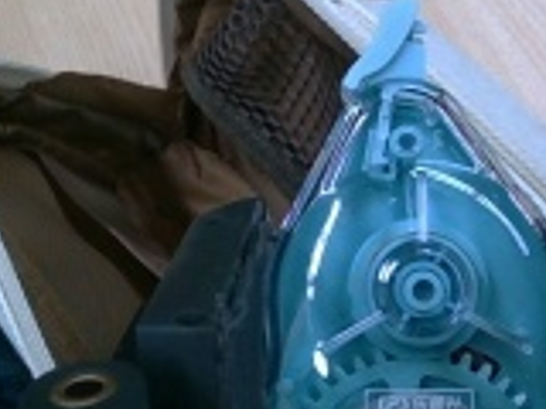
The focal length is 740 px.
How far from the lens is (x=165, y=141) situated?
0.24 m

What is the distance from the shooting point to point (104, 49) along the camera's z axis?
28.0 centimetres

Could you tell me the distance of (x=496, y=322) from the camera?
9.2cm

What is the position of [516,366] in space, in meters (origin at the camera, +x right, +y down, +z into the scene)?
(0.031, 0.020, 0.091)

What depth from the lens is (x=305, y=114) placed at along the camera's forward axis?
17.9 cm

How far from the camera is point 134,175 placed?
242 mm

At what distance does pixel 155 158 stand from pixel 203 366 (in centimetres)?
17.7

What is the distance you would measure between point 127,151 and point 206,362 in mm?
171

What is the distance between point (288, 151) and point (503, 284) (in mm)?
103

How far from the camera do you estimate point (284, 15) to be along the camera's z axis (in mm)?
165

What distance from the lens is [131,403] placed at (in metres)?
0.07

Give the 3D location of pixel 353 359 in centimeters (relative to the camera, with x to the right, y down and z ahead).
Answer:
(1.0, 2.0, 9.3)

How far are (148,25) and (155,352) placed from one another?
22.7cm

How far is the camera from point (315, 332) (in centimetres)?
9.5

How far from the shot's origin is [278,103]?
0.18m

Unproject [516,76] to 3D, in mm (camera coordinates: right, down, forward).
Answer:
(86, -45, 253)
